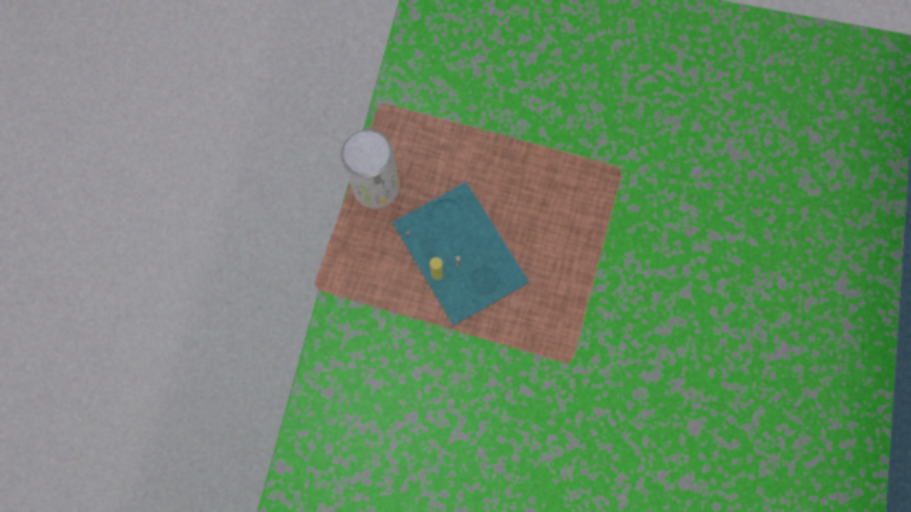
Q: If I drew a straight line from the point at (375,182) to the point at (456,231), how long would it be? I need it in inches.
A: 5.6
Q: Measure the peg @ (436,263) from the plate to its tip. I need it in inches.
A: 2.1
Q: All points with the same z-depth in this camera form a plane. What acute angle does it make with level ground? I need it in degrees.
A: 17
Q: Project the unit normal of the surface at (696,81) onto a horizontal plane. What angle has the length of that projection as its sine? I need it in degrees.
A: 0
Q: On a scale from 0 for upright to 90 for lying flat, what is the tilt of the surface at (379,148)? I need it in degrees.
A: 89
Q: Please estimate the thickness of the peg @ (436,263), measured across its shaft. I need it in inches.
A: 0.6
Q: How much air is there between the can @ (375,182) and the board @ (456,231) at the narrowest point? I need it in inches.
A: 1.0
